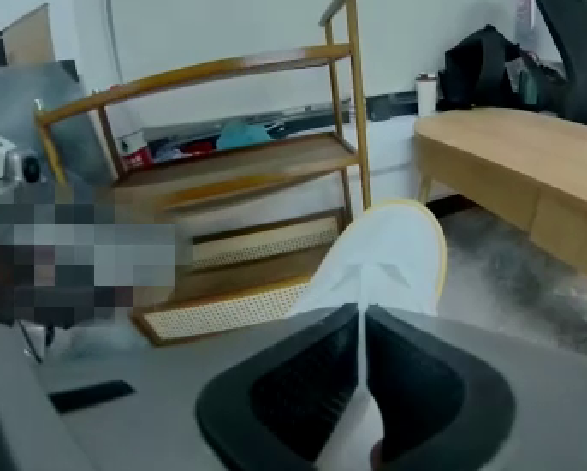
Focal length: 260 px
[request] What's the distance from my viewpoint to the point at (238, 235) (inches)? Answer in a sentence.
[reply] Relative to the camera, the point at (238, 235) sits at a depth of 35.8 inches.
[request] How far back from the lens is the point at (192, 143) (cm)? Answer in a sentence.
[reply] From the lens, the point at (192, 143) is about 86.2 centimeters away.
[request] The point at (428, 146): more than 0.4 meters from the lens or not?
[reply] yes
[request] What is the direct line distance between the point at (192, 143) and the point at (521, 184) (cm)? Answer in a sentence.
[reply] The point at (192, 143) and the point at (521, 184) sit about 96.2 centimeters from each other.
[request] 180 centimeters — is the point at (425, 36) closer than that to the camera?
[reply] yes
